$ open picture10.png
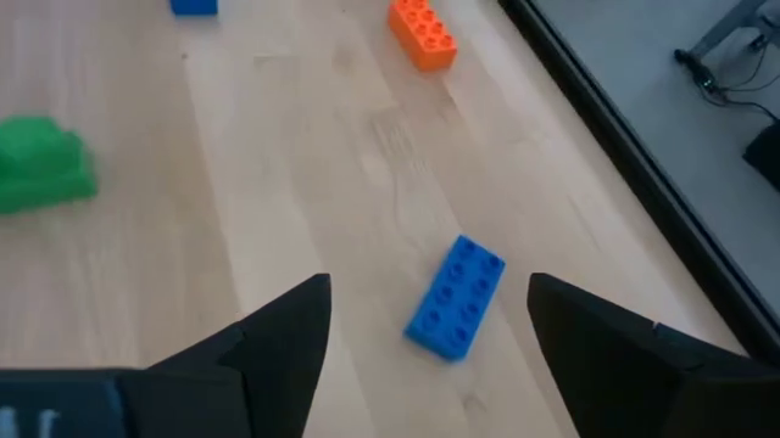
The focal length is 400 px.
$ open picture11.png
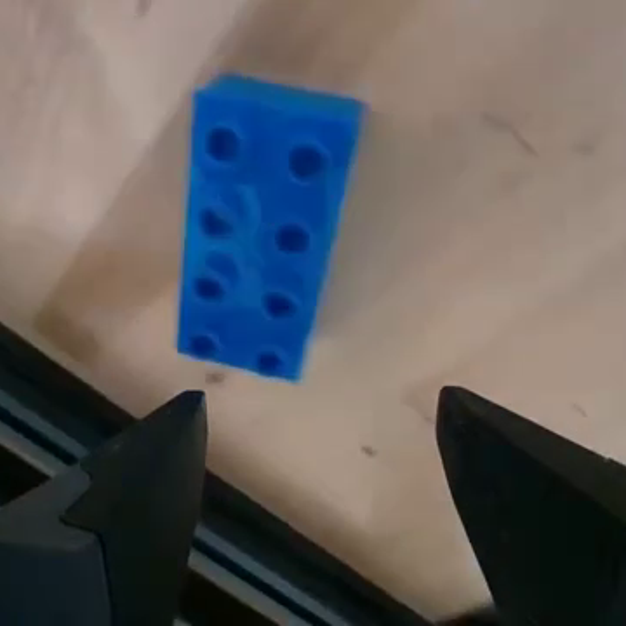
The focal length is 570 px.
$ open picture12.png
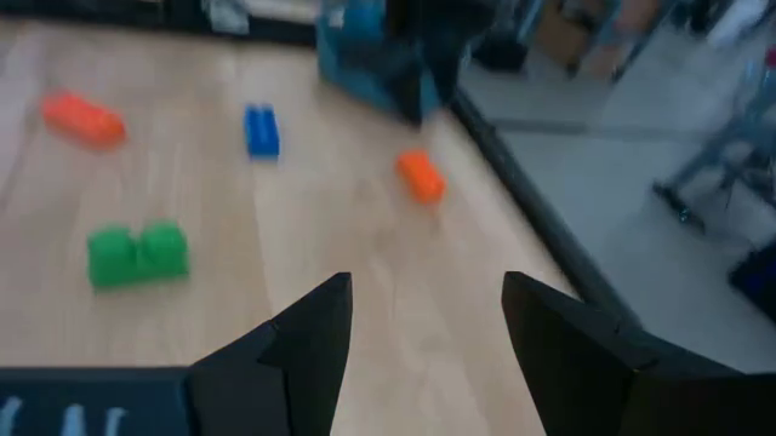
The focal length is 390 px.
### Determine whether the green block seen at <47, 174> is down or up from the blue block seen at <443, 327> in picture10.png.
Up.

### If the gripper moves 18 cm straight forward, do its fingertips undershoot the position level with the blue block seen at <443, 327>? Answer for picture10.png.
No.

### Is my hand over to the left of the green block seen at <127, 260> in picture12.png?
No.

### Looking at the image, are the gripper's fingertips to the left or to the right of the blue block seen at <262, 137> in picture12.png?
Right.

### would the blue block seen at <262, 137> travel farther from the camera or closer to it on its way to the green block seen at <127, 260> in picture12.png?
Closer.

